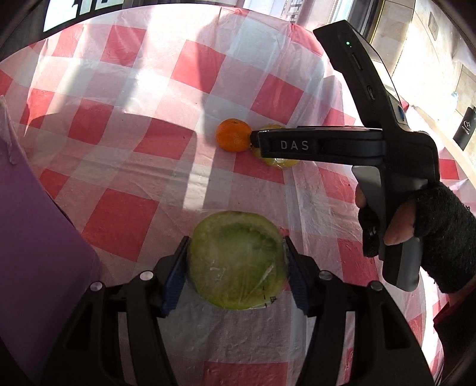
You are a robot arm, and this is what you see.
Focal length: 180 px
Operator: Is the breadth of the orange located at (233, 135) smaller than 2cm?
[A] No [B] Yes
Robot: [A] No
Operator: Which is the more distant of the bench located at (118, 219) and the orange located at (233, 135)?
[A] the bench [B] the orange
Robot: [B] the orange
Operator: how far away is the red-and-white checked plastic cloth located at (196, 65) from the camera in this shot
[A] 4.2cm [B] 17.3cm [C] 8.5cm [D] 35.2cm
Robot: [B] 17.3cm
